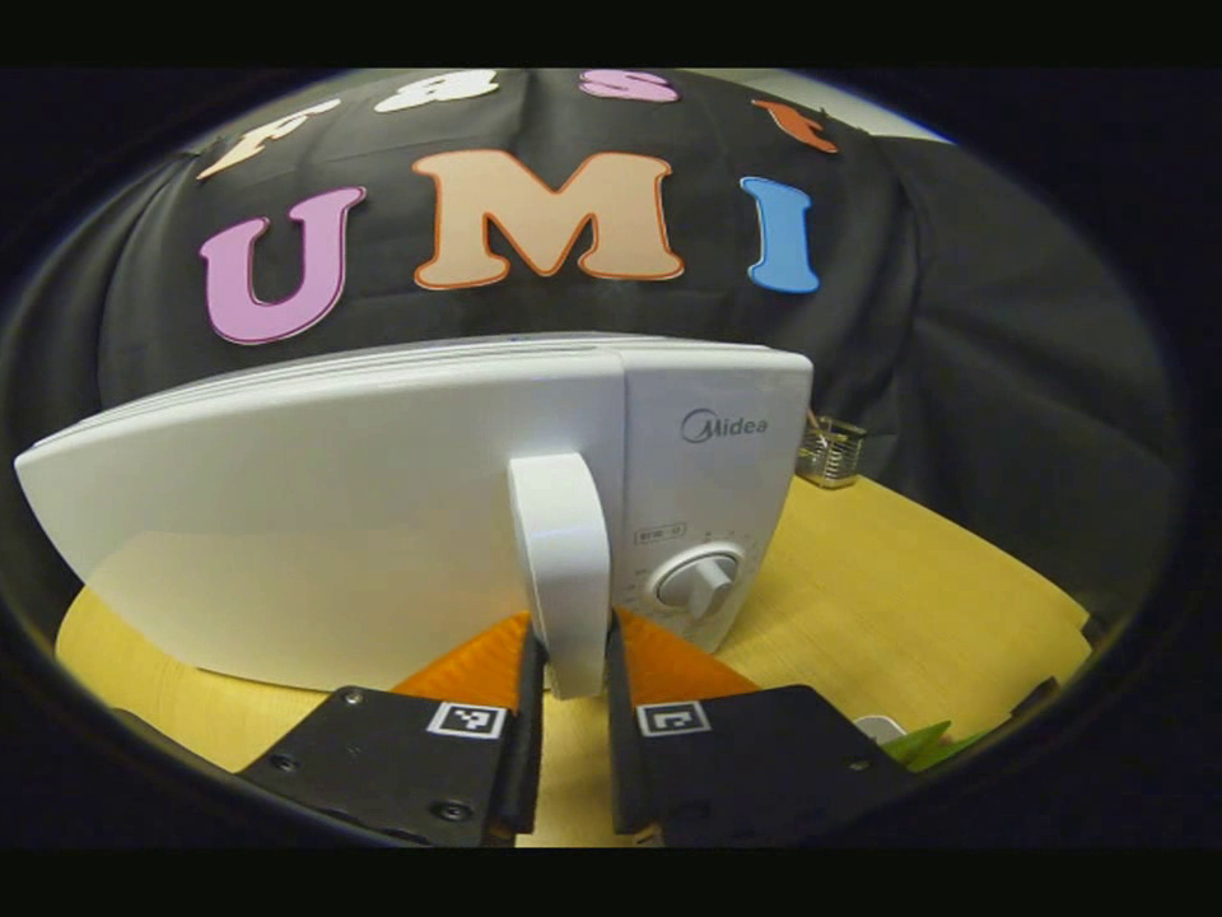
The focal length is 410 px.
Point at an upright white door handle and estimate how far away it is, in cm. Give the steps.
Pixel: (560, 559)
Endpoints: (528, 580), (610, 568)
Size in the image = sqrt((610 - 528)^2 + (580 - 568)^2) = 83 px
Actual size ≈ 2.2 cm
Depth = focal length * actual size / size in the image = 410 * 2.2 / 83 = 10.9 cm
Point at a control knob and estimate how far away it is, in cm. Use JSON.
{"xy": [696, 585], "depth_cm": 15.7}
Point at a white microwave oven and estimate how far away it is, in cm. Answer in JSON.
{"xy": [368, 510], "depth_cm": 11.8}
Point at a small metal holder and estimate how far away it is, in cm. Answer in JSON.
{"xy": [831, 448], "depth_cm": 48.5}
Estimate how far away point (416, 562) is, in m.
0.130
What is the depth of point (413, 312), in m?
0.469
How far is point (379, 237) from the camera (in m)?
0.408
